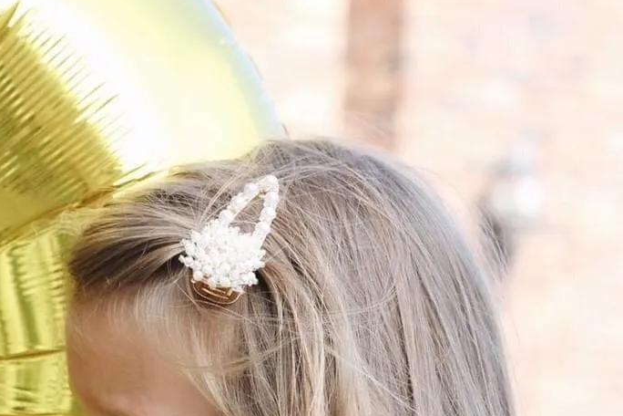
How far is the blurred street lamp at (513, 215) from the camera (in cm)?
380.2
